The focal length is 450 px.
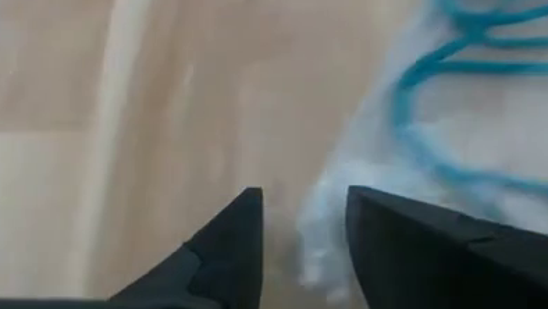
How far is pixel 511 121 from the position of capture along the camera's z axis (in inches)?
5.13

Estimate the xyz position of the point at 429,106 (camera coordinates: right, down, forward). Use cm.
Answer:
(4.6, -1.4, 13.4)

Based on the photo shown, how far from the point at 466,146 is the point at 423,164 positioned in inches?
0.54

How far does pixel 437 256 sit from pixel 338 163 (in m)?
0.057

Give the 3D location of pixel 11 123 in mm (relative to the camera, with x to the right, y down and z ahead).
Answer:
(-83, -10, 139)

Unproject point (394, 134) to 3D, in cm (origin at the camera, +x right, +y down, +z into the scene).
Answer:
(3.4, -0.6, 13.0)

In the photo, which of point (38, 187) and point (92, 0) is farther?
point (92, 0)

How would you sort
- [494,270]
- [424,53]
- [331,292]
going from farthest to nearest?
[424,53] > [331,292] > [494,270]

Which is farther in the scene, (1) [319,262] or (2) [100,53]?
(2) [100,53]

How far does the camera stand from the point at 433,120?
132 millimetres

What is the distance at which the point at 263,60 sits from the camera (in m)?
0.142

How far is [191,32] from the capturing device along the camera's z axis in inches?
5.85

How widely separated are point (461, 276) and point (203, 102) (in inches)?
3.63

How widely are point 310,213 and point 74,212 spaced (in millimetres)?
66

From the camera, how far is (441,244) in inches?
2.73

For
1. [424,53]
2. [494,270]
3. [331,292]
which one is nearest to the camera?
[494,270]

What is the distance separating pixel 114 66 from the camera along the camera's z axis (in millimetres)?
145

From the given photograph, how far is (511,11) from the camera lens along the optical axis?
143mm

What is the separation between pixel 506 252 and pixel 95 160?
111 millimetres

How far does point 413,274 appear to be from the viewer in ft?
0.217

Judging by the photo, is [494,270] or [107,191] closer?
[494,270]

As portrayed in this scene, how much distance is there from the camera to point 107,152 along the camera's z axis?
0.133 m

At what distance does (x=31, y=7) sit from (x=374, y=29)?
0.123 m
